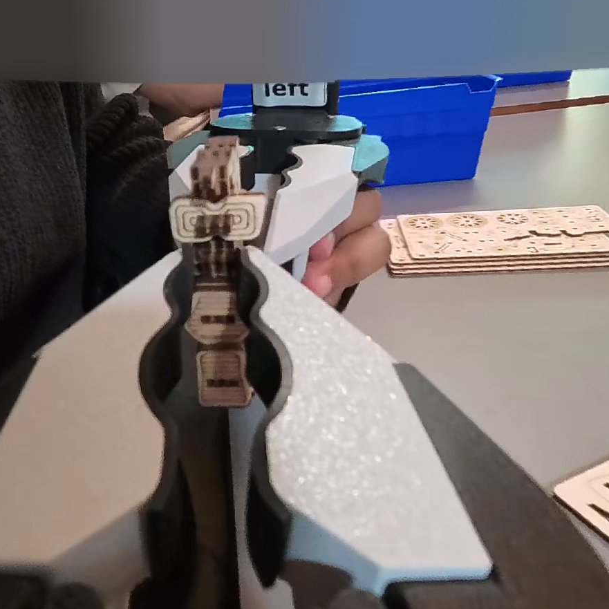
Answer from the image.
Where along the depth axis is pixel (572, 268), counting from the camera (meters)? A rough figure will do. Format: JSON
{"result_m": 0.45}
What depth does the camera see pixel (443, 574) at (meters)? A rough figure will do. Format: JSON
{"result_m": 0.07}
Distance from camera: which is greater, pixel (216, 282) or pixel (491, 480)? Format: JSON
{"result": "pixel (216, 282)"}
